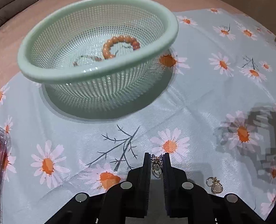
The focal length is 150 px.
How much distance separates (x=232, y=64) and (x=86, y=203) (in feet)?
0.96

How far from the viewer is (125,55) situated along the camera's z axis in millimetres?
110

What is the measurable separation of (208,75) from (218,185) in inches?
6.27

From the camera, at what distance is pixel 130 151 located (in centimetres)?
14.9

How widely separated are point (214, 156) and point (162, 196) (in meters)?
0.07

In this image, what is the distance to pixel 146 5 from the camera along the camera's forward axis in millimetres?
188

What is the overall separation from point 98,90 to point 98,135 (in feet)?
0.16

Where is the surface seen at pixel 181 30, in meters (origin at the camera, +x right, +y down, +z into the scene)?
(0.082, -0.167, 0.255)

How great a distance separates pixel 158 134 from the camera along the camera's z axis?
6.22 inches

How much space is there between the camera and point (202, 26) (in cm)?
27.0

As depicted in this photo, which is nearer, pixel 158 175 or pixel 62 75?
pixel 62 75

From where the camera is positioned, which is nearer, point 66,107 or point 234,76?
point 66,107

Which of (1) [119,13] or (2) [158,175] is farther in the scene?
(1) [119,13]

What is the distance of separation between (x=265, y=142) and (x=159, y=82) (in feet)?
0.59

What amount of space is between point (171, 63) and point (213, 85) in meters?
0.07

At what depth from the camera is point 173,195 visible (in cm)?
6.8

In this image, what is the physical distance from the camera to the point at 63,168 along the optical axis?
5.41 inches

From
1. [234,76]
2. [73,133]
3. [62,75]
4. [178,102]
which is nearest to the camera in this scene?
[62,75]

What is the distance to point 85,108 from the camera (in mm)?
172

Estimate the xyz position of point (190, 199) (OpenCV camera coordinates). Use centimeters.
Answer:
(2.7, 4.6, 6.4)

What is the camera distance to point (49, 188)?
0.412ft

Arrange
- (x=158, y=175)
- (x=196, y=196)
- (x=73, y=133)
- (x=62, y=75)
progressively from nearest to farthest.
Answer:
(x=196, y=196)
(x=62, y=75)
(x=158, y=175)
(x=73, y=133)

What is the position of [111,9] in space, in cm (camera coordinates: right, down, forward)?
(-5.4, -18.6, 21.5)
